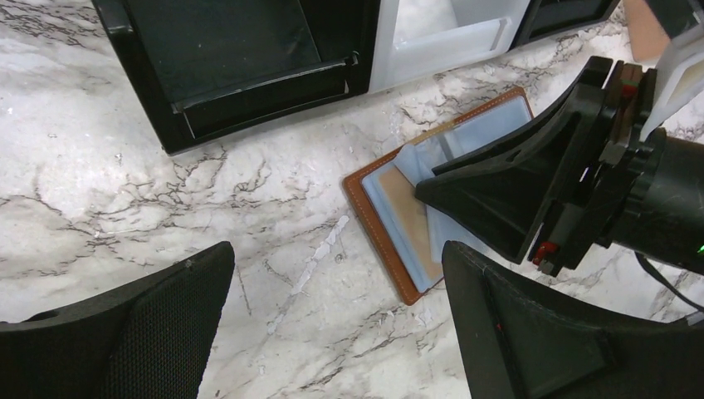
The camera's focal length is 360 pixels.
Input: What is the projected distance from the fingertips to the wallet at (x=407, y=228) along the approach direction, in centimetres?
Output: 6.9
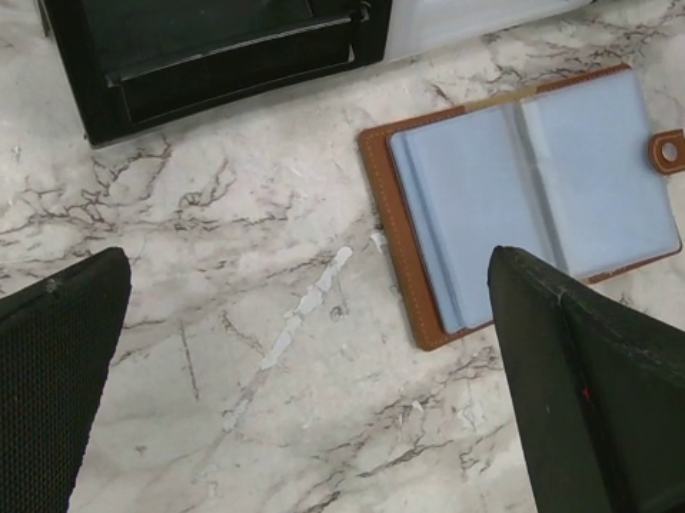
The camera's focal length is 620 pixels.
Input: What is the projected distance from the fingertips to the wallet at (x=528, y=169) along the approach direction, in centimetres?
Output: 11.8
